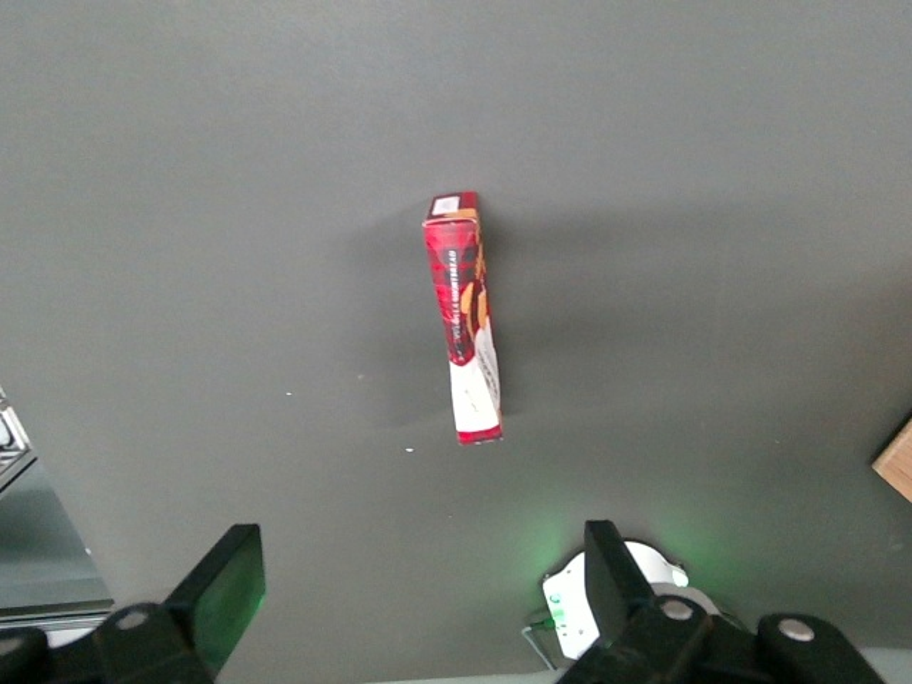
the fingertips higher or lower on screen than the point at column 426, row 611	Higher.
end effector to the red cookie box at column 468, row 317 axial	30.6 cm.
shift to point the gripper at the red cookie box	Right by 2.1 cm, up by 2.9 cm.
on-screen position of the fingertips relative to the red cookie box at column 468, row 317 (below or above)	Below.
